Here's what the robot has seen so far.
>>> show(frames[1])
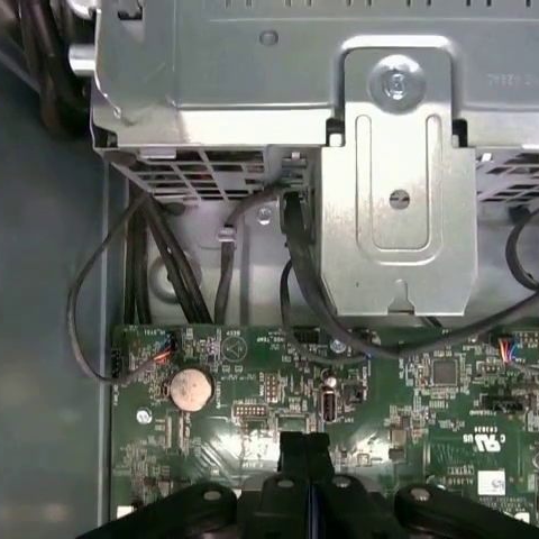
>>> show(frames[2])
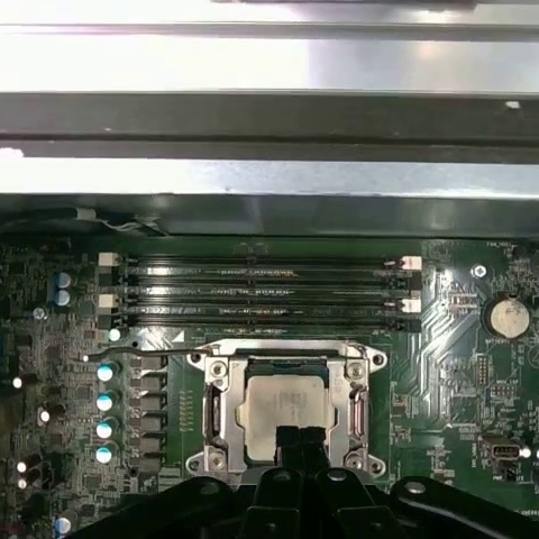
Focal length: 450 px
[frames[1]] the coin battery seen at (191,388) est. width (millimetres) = 21
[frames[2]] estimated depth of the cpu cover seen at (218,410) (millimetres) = 224
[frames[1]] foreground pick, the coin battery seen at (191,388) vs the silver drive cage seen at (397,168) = silver drive cage
